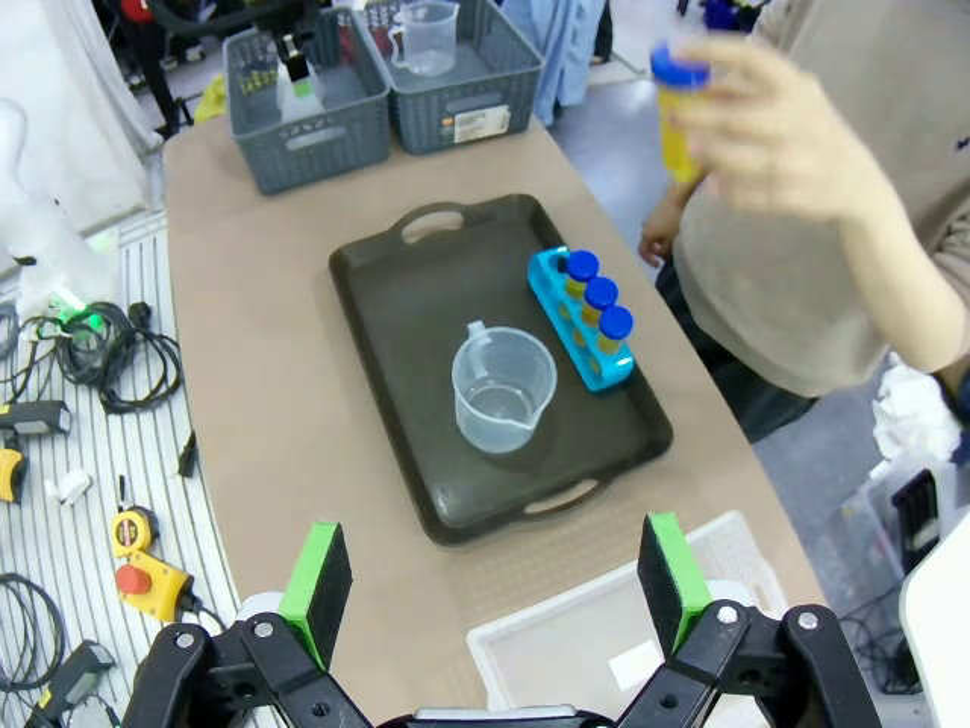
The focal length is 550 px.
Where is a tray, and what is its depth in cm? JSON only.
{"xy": [413, 296], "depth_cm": 66.4}
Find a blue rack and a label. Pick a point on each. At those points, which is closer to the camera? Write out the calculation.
Blue rack: at (600, 370), depth ≈ 57.8 cm
Label: at (487, 122), depth ≈ 75.8 cm
Comparison: 57.8 < 75.8
Closer to the camera: blue rack
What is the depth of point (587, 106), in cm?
219.0
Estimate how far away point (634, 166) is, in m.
2.045
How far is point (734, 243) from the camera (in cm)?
65.0
